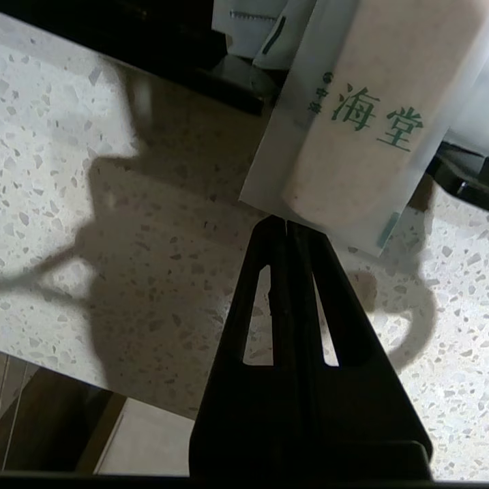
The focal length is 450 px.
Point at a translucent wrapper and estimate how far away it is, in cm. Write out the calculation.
Position in the image: (390, 55)
Edges: (291, 68), (446, 130)
Size in pixels = sqrt((446 - 291)**2 + (130 - 68)**2) = 167 px
Actual size ~ 3.9 cm
Depth = focal length * actual size / size in pixels = 450 * 3.9 / 167 = 10.5 cm
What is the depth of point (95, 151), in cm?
14.9
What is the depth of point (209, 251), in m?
0.16
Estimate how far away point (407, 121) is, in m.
0.10
